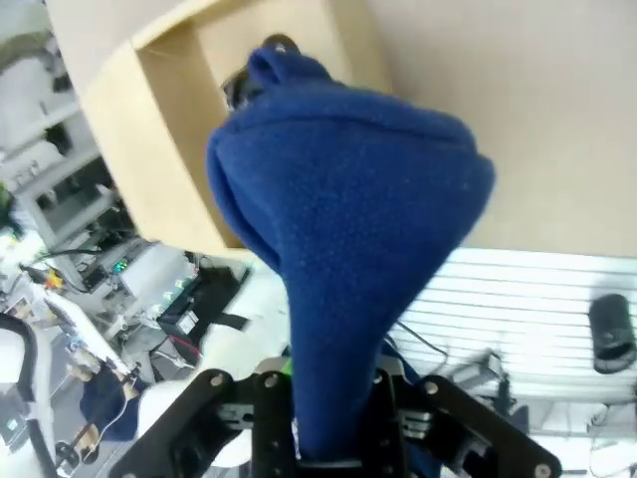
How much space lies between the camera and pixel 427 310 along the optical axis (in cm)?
60.6

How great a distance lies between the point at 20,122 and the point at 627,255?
2.991m

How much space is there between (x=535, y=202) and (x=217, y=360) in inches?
16.67

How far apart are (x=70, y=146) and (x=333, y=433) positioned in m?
2.845

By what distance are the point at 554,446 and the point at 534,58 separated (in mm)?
726

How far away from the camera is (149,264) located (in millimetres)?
2019

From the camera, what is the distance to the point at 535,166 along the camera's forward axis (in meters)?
0.261

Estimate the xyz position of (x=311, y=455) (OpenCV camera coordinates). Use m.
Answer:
(-0.002, 0.060, 0.090)

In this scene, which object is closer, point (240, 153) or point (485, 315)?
point (240, 153)

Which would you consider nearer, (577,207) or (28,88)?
(577,207)

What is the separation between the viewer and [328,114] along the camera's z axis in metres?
0.073

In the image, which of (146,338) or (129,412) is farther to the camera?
(146,338)

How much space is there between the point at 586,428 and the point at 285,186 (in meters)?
0.831

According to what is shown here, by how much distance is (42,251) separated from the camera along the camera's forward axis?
1395 mm

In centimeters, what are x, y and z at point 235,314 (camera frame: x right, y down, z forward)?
(-12.8, 10.6, 52.9)

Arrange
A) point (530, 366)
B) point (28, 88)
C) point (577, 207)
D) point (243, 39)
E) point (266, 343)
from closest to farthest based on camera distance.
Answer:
point (577, 207)
point (243, 39)
point (266, 343)
point (530, 366)
point (28, 88)

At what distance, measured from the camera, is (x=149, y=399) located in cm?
45.8

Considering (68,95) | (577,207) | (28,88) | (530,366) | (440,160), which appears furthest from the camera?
(68,95)

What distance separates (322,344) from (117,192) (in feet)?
6.907

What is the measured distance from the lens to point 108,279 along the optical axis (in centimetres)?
185.7

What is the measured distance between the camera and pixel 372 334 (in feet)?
0.262

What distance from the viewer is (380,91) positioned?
24.9 centimetres

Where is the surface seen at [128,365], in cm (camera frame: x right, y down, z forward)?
(-112.0, 71.3, 181.9)
